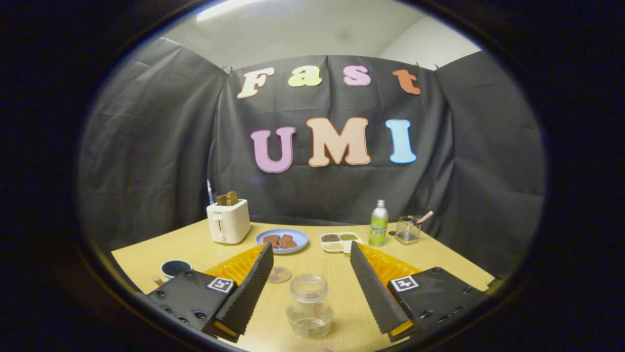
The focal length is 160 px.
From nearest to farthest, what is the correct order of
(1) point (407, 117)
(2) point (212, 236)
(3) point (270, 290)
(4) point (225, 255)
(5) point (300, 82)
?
(3) point (270, 290)
(4) point (225, 255)
(2) point (212, 236)
(1) point (407, 117)
(5) point (300, 82)

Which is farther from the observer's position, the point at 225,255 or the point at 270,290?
the point at 225,255

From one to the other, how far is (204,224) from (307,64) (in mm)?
1335

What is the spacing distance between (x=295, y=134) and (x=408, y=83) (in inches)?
34.85

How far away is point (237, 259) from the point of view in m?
0.097

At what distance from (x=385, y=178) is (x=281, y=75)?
3.481 feet

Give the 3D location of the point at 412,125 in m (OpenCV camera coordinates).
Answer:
(0.572, -0.383, 0.763)

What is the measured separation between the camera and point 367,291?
0.260 ft

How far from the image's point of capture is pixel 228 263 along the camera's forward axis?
89mm

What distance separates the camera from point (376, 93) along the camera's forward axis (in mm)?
776

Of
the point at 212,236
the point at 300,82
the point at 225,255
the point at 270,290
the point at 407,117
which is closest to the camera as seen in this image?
the point at 270,290

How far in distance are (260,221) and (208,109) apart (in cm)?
103.9

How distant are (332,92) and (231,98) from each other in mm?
755

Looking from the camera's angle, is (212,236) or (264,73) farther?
(264,73)

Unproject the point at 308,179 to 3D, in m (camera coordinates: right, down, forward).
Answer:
(-0.041, -0.018, 0.893)

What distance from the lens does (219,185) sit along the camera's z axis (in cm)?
99.9

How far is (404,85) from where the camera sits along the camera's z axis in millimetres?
740

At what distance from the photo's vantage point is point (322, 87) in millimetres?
830

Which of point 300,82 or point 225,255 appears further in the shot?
point 300,82

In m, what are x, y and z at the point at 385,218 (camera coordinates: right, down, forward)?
(0.231, 0.136, 0.481)

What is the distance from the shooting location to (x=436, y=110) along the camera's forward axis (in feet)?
2.282

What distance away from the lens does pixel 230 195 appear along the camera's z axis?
585 mm

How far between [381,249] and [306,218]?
53.1cm
